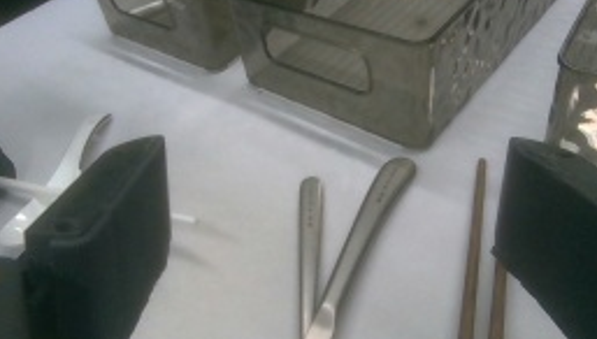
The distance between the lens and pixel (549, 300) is 0.090 m.
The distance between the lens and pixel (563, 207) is 0.084 m.
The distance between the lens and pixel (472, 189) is 0.277 m.
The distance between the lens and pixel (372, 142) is 0.313 m.
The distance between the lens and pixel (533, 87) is 0.326 m.
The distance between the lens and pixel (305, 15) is 0.283 m.
